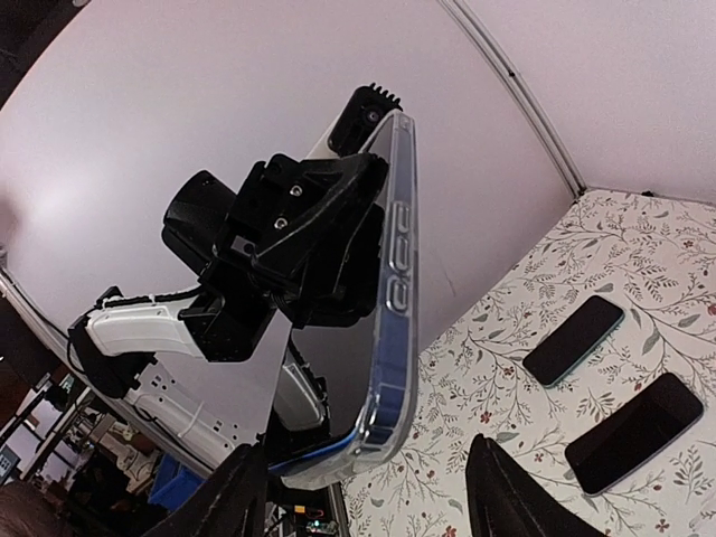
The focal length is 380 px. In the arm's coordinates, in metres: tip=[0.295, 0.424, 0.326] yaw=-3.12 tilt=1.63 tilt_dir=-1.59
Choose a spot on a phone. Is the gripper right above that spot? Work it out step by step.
Phone: at (655, 418)
Spot straight below the gripper: (365, 462)
Offset right in the picture ≈ 0.122 m
Offset up in the picture ≈ 0.137 m
Picture right, in the arm's axes = (cos(yaw), sin(yaw)) = (cos(-3.12), sin(-3.12)) = (-1.000, -0.022)
Picture up, in the arm's axes = (-sin(yaw), cos(yaw)) = (0.022, -1.000)
Move = offset right × picture right + offset up × picture up = 0.122 × (-1.000, -0.022) + 0.137 × (0.022, -1.000) = (-0.119, -0.140) m
Goal = tip + move = (0.295, 0.424) + (-0.119, -0.140) = (0.176, 0.284) m
Distance to move = √((-0.119)² + (-0.140)²) = 0.184 m
Lined up (within 0.02 m)? 0.184 ≥ 0.02, so no
